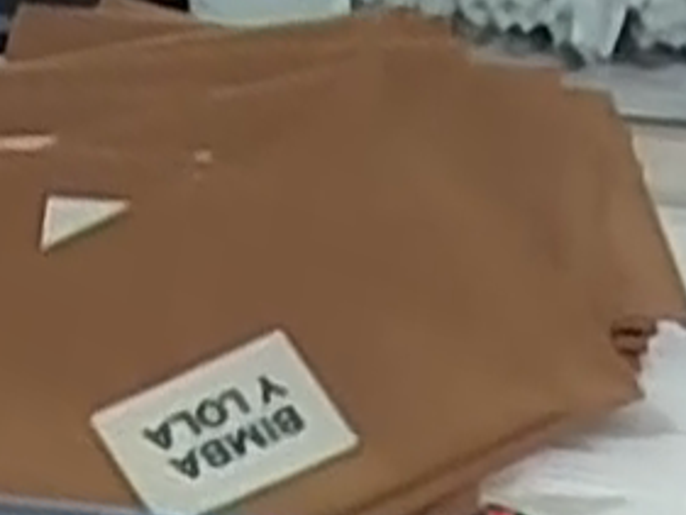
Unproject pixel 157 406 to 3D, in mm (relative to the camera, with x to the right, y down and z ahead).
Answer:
(-49, 39, 486)

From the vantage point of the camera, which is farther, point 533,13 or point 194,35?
point 533,13

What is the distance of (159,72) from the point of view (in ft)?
1.79

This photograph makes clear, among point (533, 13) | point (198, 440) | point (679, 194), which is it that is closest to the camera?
point (198, 440)

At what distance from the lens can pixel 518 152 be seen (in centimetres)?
58.2

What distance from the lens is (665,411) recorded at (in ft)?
1.78

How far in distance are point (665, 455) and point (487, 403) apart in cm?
6.2

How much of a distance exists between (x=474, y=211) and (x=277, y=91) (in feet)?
0.23

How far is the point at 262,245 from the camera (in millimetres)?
508

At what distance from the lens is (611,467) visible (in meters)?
0.52

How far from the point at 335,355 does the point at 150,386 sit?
0.165 feet

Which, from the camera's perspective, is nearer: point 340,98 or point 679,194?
point 340,98

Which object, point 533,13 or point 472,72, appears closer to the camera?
point 472,72

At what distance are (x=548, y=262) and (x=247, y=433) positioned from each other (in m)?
0.11

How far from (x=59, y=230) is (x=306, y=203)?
70 mm

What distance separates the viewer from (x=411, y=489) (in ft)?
1.60

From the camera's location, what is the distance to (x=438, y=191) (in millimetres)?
530

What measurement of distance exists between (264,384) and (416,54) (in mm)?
130

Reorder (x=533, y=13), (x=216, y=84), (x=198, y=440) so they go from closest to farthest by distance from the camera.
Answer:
(x=198, y=440) < (x=216, y=84) < (x=533, y=13)

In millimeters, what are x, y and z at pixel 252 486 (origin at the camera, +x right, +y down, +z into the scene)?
(-24, 59, 481)

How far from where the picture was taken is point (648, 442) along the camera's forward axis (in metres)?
0.53

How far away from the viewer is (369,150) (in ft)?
1.76

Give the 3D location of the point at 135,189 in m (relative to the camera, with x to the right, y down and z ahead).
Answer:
(-0.059, -0.019, 0.520)
